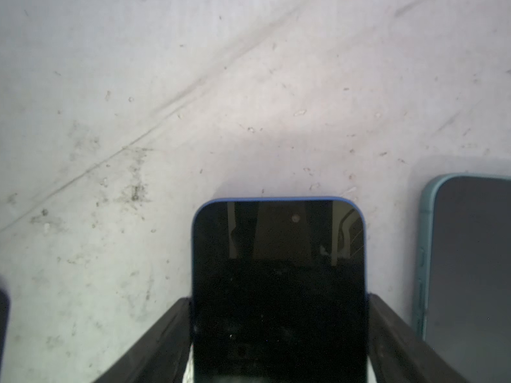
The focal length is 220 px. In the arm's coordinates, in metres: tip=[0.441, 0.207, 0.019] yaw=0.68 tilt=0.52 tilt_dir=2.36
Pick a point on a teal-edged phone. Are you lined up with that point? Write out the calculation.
Teal-edged phone: at (506, 263)
Going straight down, the gripper lands at: (273, 307)
Offset right in the image ≈ 0.093 m
Offset up in the image ≈ 0.020 m
Image right, in the arm's axes = (cos(yaw), sin(yaw)) = (cos(0.68), sin(0.68)) = (0.778, 0.629)
Image up, in the arm's axes = (-sin(yaw), cos(yaw)) = (-0.629, 0.778)
Move = offset right · image right + offset up · image up = 0.093 · (0.778, 0.629) + 0.020 · (-0.629, 0.778) = (0.060, 0.074) m
Goal = tip + move = (0.441, 0.207) + (0.060, 0.074) = (0.501, 0.281) m
Length of the move = √(0.060² + 0.074²) = 0.095 m
Lined up (within 0.02 m)? 0.095 ≥ 0.02, so no
